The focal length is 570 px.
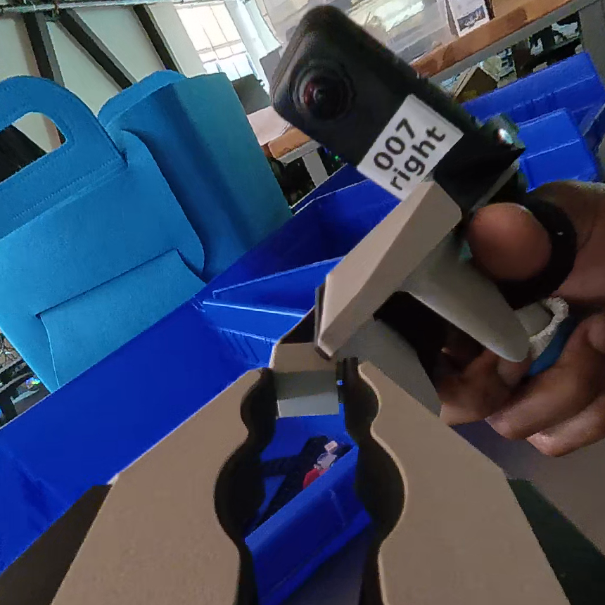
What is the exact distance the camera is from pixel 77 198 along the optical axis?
57.9 cm

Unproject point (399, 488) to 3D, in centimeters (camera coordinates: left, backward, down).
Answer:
(-1.6, -9.0, 3.2)

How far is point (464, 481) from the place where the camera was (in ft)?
0.293

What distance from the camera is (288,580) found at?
0.834 feet

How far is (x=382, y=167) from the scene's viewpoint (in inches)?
10.97

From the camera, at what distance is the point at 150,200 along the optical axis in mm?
577

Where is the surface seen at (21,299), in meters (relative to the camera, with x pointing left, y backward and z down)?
(0.305, -0.634, 0.008)

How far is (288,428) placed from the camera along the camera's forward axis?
1.444 ft

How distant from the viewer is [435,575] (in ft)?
0.231

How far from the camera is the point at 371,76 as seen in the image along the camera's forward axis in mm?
258
